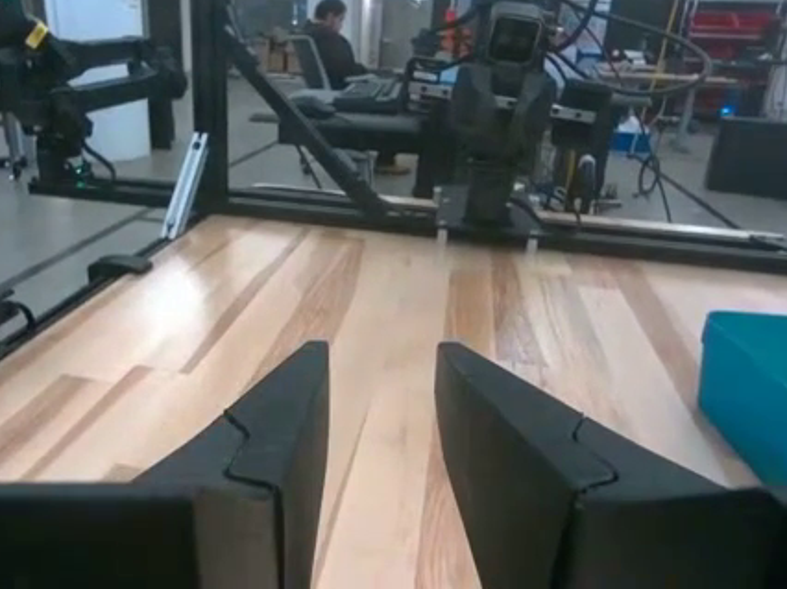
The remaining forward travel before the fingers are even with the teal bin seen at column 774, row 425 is 7.4 inches.
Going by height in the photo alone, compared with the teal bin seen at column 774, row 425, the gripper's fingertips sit higher.
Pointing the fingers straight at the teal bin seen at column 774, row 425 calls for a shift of 9.7 inches to the right and 6.0 inches down.
